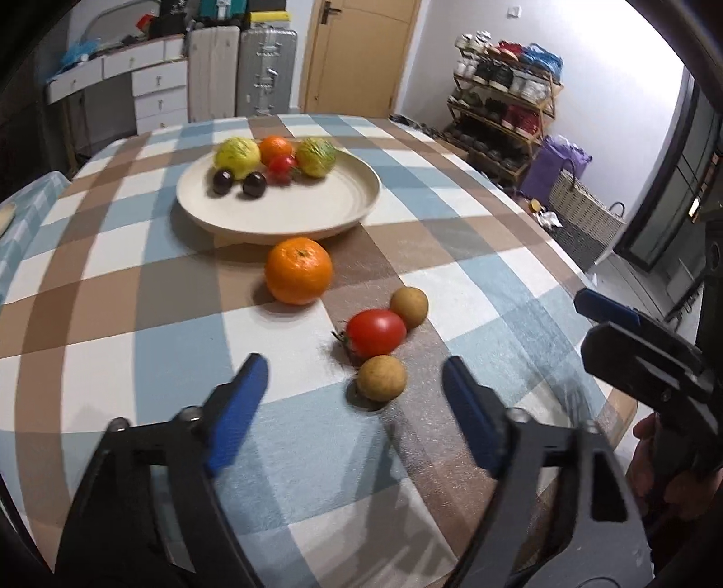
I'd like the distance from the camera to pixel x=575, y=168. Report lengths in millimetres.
1059

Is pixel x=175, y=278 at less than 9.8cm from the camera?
nope

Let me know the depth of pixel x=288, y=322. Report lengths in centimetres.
18.5

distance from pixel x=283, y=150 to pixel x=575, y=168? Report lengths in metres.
1.568

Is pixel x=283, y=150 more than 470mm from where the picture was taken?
nope

